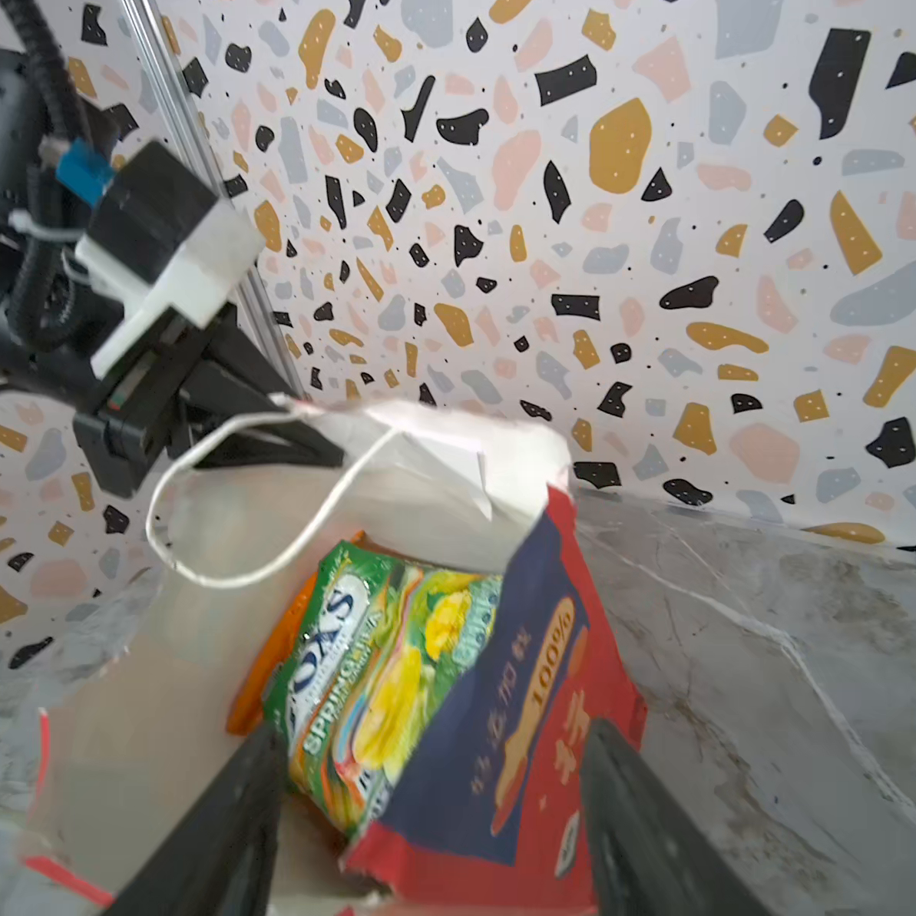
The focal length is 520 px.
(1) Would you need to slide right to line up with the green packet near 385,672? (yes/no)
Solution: no
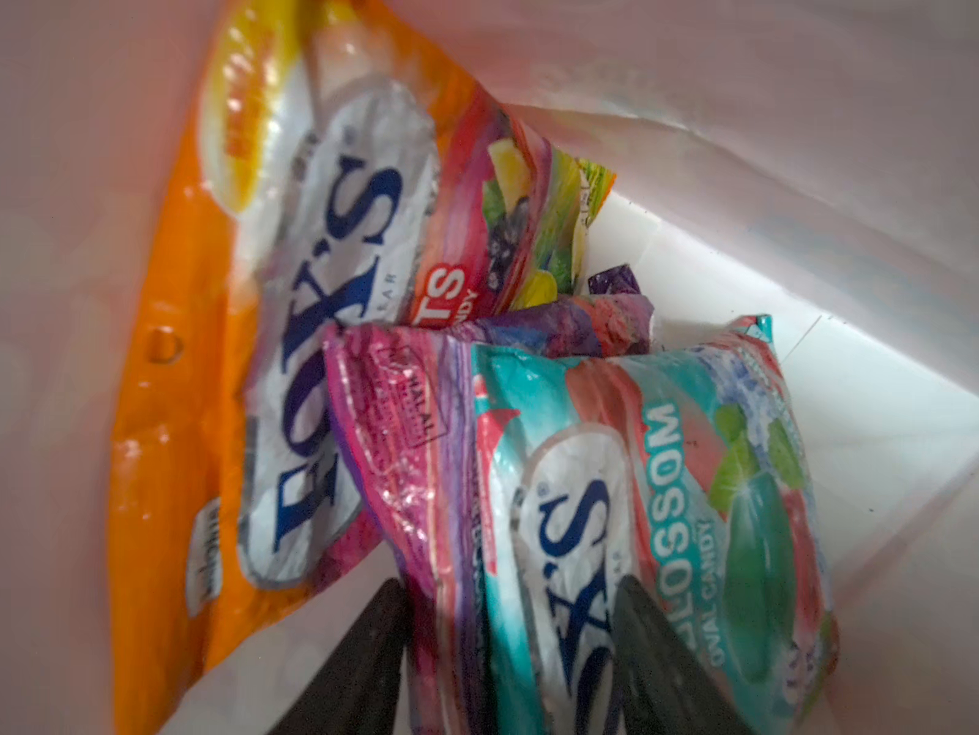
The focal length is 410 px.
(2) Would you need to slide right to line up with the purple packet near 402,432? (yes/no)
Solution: no
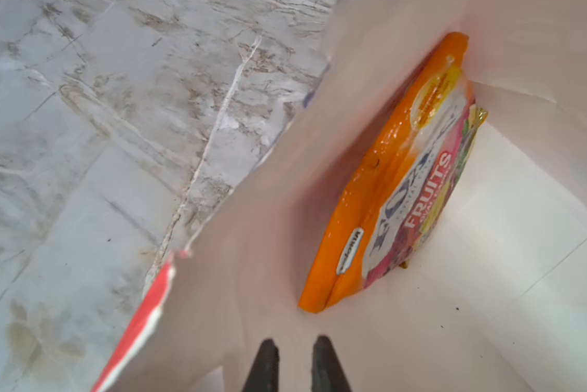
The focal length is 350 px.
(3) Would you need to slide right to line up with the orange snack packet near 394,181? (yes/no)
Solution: yes
